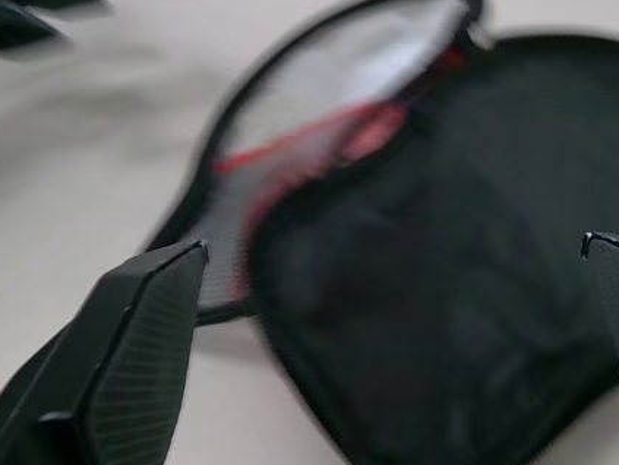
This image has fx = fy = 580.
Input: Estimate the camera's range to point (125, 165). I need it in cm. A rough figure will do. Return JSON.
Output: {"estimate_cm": 33}
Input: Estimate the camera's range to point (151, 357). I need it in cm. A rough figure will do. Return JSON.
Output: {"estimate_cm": 8}
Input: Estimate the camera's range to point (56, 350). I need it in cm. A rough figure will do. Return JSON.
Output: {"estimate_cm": 7}
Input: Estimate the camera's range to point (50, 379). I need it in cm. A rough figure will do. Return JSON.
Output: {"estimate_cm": 6}
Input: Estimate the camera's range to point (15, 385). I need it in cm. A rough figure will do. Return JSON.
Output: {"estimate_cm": 6}
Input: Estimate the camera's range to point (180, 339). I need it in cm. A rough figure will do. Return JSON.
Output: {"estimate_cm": 9}
